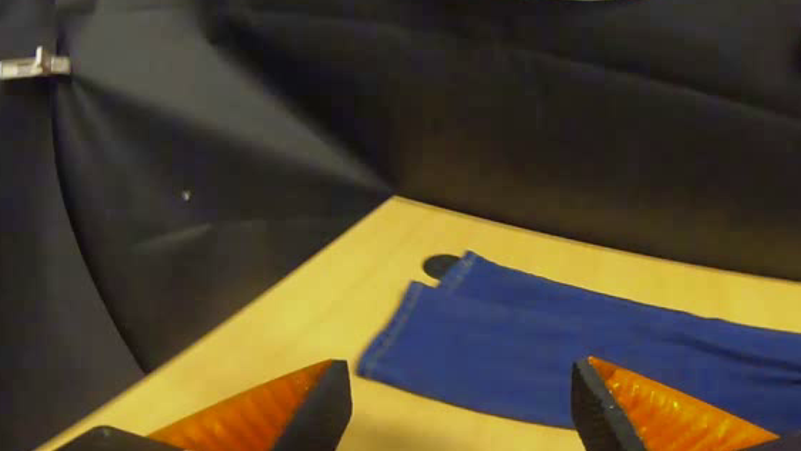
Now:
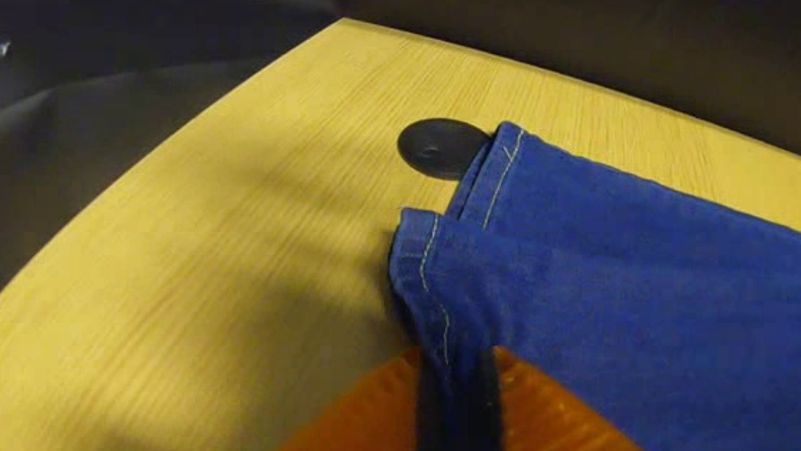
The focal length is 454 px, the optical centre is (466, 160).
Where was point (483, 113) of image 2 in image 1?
[465, 249]
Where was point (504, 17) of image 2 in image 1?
[478, 198]
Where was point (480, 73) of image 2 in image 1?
[470, 229]
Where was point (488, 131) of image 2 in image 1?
[461, 256]
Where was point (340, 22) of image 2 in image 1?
[393, 198]
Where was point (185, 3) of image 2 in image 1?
[306, 185]
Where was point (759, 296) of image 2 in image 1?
[595, 331]
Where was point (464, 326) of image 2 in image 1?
[440, 330]
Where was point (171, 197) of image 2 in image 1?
[320, 284]
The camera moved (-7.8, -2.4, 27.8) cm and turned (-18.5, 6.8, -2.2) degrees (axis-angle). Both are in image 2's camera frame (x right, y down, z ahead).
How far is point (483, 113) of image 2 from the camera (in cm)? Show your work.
Match in image 1: (465, 249)
Lens distortion: too large to triangulate
Depth by eye ≈ 27.0 cm
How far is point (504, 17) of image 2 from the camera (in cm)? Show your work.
Match in image 1: (478, 198)
Lens distortion: too large to triangulate
Depth by eye ≈ 29.1 cm
